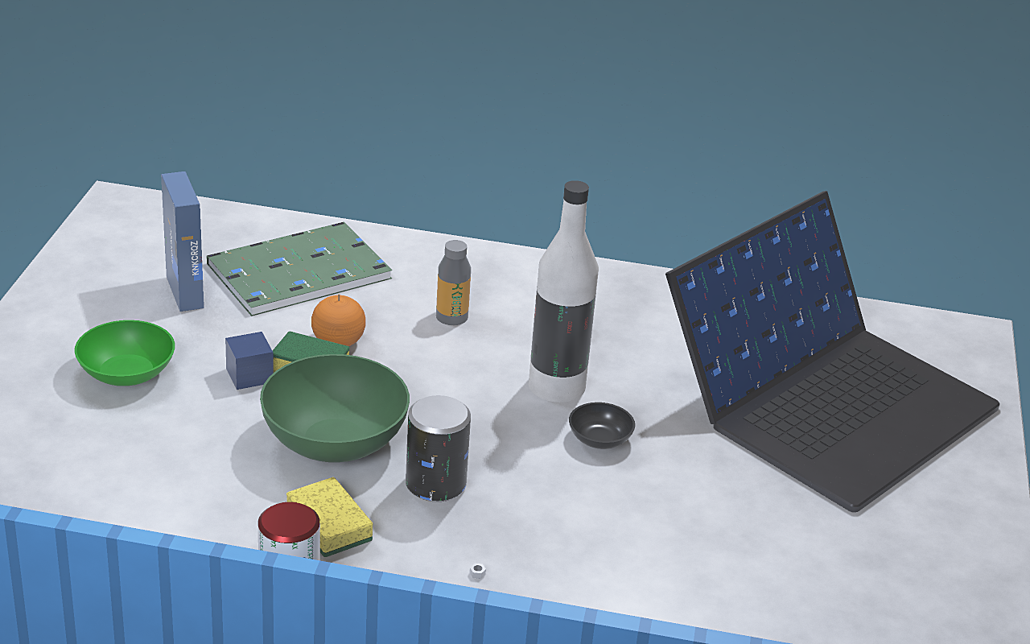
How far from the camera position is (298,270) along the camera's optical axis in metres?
2.463

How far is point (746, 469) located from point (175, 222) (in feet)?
2.678

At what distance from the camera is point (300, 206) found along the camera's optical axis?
394.8cm

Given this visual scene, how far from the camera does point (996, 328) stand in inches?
97.91

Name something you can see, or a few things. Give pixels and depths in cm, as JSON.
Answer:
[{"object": "bowl", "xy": [125, 352], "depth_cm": 228.6}, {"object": "bottle", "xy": [453, 284], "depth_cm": 236.4}]

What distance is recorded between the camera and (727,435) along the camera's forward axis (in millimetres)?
2225

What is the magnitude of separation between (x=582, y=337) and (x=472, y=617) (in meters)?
0.621

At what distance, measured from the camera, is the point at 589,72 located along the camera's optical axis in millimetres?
4629

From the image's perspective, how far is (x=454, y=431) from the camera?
6.652ft

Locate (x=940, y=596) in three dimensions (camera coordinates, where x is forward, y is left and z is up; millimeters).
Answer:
(2004, -490, -317)

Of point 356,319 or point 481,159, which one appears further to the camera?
point 481,159

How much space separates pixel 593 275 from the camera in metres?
2.179

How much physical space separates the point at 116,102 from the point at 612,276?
2155 millimetres

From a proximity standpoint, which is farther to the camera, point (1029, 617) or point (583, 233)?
point (583, 233)

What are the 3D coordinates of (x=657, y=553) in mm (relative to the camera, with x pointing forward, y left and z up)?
(2034, -167, -271)

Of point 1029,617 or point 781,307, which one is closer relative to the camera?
point 1029,617

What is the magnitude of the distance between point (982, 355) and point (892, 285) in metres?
1.426

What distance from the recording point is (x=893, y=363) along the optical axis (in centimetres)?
237.5
